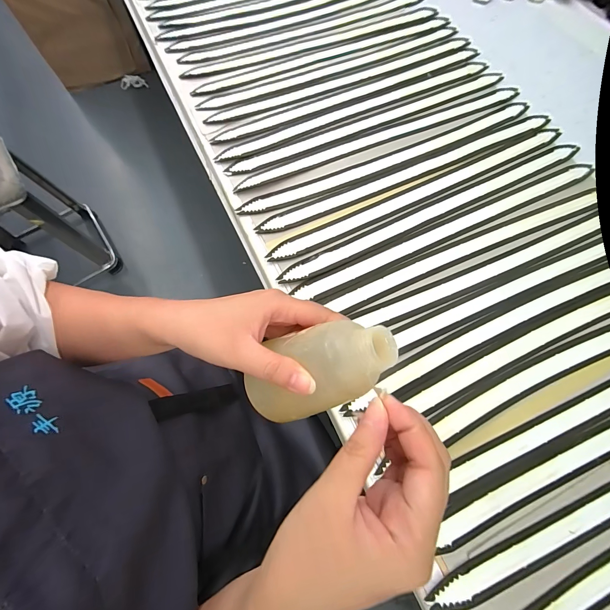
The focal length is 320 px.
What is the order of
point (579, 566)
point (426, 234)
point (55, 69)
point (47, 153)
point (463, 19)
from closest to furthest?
1. point (579, 566)
2. point (426, 234)
3. point (463, 19)
4. point (55, 69)
5. point (47, 153)

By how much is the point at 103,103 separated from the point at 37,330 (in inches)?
73.03

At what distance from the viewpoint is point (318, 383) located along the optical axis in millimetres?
202

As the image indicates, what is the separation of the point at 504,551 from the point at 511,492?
0.195 ft

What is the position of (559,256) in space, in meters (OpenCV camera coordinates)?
(0.379, -0.071, 0.470)

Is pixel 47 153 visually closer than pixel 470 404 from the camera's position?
No

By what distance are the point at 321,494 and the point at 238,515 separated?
11.03 inches

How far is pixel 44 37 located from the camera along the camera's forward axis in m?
1.349

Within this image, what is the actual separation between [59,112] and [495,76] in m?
1.923

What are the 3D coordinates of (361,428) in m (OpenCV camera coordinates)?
(0.033, 0.071, 0.183)

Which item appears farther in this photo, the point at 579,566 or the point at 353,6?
the point at 353,6

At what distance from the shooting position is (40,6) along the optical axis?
1250 mm

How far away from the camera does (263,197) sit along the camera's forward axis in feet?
1.684

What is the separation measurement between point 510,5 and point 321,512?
989 mm

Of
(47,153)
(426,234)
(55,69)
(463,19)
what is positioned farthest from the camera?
(47,153)

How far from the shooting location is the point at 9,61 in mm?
1448

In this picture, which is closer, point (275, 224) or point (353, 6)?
point (275, 224)

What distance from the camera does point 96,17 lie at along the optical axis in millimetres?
1338

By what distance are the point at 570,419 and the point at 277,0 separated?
3.144 feet

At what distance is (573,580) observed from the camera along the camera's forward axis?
1.087ft

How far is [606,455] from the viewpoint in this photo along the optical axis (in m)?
0.374

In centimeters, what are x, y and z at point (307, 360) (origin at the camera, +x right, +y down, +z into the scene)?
(0.1, 3.6, 20.7)

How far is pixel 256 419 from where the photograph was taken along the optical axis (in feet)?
1.566
